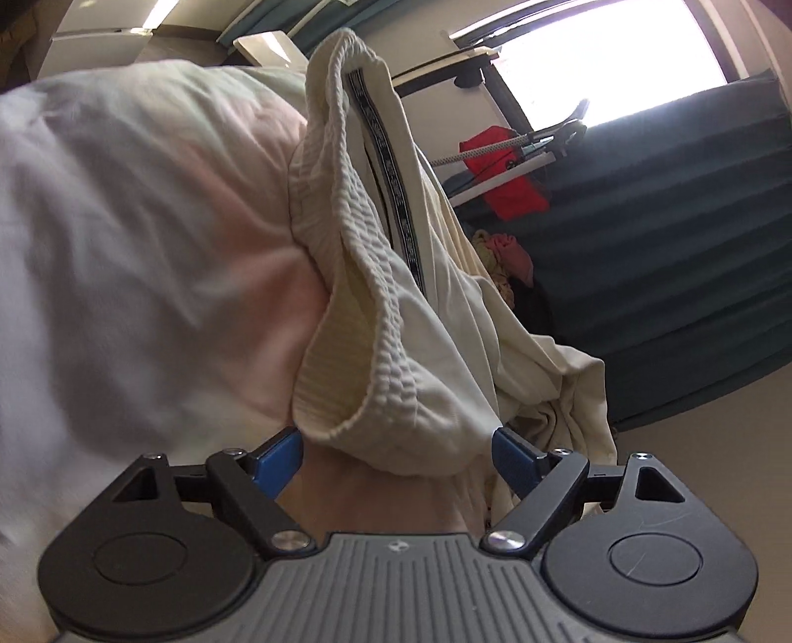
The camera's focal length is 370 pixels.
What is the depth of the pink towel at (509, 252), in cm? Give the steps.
Actual size ~ 25.6 cm
Edge pixels: (494, 234), (533, 281)
Apparent size = sqrt((533 - 494)**2 + (281 - 234)**2) = 61 px
Distance from the camera = focal length * actual size / apparent size = 370 * 25.6 / 61 = 155.3 cm
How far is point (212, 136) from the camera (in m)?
0.212
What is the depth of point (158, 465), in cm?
8.1
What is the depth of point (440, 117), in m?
1.533
